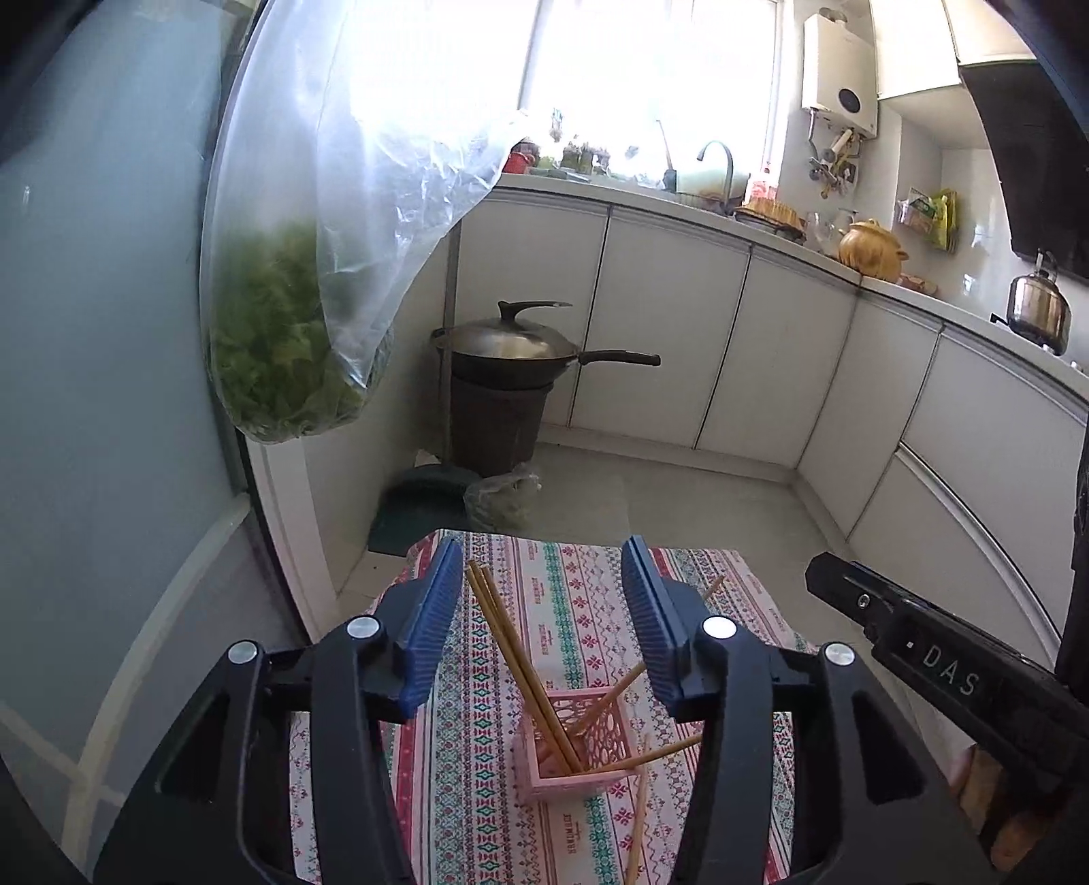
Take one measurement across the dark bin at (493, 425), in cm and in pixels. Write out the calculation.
Real span: about 21.7 cm
Edge pixels: (450, 425), (538, 431)
Span in the image = sqrt((538 - 450)^2 + (431 - 425)^2) = 88 px
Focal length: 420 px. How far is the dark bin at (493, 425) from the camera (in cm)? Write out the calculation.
Distance = focal length * real span / span in the image = 420 * 21.7 / 88 = 103.6 cm
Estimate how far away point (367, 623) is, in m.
0.076
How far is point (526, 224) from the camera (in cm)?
98.6
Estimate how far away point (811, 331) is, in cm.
104.4
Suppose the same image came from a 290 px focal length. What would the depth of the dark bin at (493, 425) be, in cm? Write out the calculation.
Distance = focal length * real span / span in the image = 290 * 21.7 / 88 = 71.5 cm
